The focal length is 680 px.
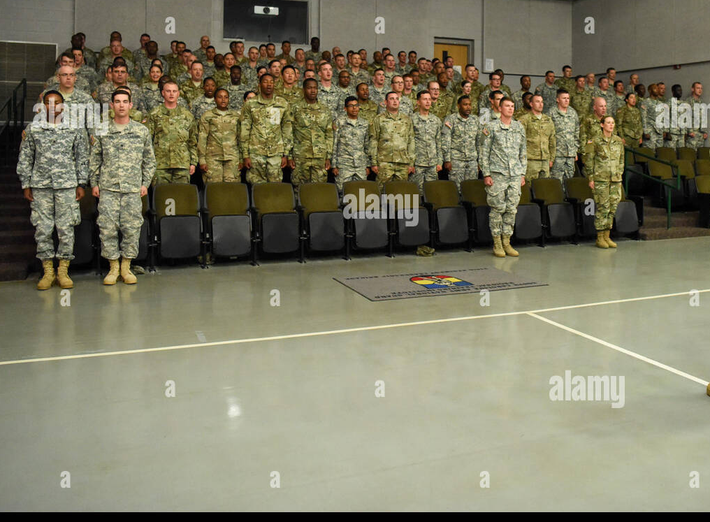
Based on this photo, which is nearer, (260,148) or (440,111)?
(260,148)

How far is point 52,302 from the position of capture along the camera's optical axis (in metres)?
5.42

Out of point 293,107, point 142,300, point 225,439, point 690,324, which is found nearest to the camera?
point 225,439

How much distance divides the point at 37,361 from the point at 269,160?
14.6 ft

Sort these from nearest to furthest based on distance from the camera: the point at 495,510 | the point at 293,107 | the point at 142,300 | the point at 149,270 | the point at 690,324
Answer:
the point at 495,510 → the point at 690,324 → the point at 142,300 → the point at 149,270 → the point at 293,107

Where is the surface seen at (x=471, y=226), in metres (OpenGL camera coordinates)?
(1.40, 0.41, -8.11)

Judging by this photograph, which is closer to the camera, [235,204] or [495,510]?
[495,510]

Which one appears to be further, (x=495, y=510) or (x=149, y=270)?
(x=149, y=270)

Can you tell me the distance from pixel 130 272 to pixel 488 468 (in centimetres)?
470

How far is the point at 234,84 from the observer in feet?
30.9

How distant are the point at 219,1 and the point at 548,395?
1230cm

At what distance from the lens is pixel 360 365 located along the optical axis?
3716 millimetres

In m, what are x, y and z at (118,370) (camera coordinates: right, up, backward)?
(-1.25, -0.58, -3.68)

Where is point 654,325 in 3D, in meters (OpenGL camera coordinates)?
(2.00, -0.43, -4.49)

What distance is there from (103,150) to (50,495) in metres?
4.44

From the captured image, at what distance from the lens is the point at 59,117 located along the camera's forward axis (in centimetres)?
591

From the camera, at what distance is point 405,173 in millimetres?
8297

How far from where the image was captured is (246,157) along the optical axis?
777 centimetres

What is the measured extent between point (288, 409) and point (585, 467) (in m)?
1.29

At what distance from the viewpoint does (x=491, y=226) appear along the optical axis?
785cm

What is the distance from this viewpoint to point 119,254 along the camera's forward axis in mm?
6318

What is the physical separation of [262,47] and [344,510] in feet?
34.3

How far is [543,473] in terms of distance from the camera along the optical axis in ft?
7.84
